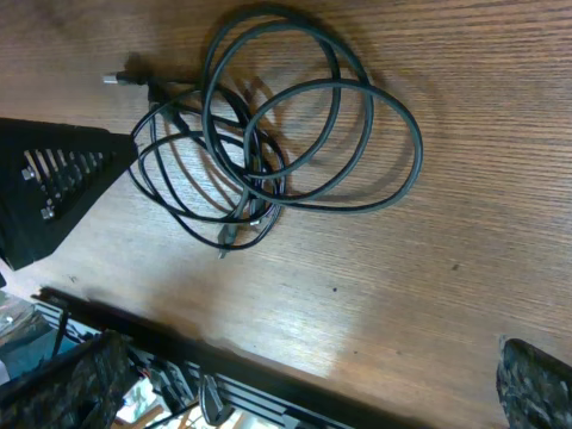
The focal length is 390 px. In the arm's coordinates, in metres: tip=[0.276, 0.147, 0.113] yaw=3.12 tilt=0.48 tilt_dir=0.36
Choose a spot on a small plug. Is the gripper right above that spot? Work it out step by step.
Small plug: at (228, 234)
Going straight down, the gripper lands at: (429, 157)
Gap right in the picture ≈ -0.133 m
Gap up in the picture ≈ -0.091 m
Picture right, in the arm's axes = (cos(yaw), sin(yaw)) = (cos(3.12), sin(3.12)) = (-1.000, 0.022)
Picture up, in the arm's axes = (-sin(yaw), cos(yaw)) = (-0.022, -1.000)
Move = gap right × picture right + gap up × picture up = -0.133 × (-1.000, 0.022) + (-0.091) × (-0.022, -1.000) = (0.135, 0.088) m
New position = tip + move = (0.276, 0.147) + (0.135, 0.088) = (0.411, 0.235) m
Distance to move = √(0.135² + 0.088²) = 0.161 m
Lined up (within 0.02 m)? 0.161 ≥ 0.02, so no
